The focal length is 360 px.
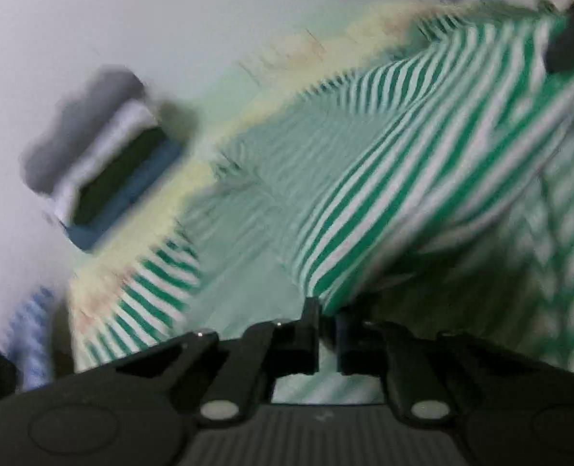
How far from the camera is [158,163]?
1.720ft

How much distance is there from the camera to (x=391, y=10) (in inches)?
21.70

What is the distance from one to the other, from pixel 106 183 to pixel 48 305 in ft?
1.05

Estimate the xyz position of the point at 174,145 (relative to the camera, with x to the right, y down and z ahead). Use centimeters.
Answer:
(-17.7, -13.4, 53.2)

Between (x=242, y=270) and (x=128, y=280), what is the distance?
0.18 metres

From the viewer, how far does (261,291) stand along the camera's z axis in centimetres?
28.6

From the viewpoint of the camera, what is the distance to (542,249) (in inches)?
6.94

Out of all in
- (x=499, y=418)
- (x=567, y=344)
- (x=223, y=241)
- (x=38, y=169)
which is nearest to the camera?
(x=499, y=418)

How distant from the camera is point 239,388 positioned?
70 millimetres

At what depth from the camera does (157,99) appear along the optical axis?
0.69 meters

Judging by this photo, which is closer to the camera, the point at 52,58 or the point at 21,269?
the point at 52,58

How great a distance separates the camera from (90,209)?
0.48 meters

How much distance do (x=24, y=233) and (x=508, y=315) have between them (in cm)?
82.3

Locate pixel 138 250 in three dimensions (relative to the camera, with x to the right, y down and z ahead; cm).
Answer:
(-19.4, 2.4, 44.1)

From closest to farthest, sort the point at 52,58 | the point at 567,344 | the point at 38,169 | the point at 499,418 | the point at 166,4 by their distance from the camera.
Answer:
the point at 499,418, the point at 567,344, the point at 38,169, the point at 52,58, the point at 166,4

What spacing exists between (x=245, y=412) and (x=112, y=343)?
1.167 feet

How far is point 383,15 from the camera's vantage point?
1.816 feet

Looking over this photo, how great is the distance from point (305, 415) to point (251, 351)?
2.4 cm

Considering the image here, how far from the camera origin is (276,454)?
0.05 meters

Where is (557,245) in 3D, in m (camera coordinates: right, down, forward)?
(0.162, 0.009, 0.173)

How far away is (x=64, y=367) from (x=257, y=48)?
0.82 meters

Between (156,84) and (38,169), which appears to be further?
(156,84)

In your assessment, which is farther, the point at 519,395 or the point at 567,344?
the point at 567,344
